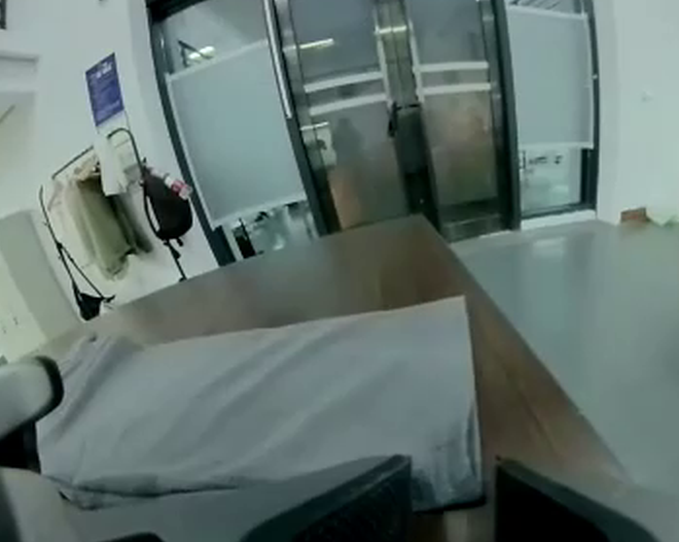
The 3D distance between point (310, 138) and point (485, 94) comes to 1.35 m.
In camera coordinates, point (571, 315) has a depth of 1.12 m.
The distance from the camera to point (485, 94) is 1.95 m.
The estimated distance from point (571, 315) to point (497, 222) is 1.36 m.
Relative to the camera, point (310, 138) sits at a depth of 2.21 m.
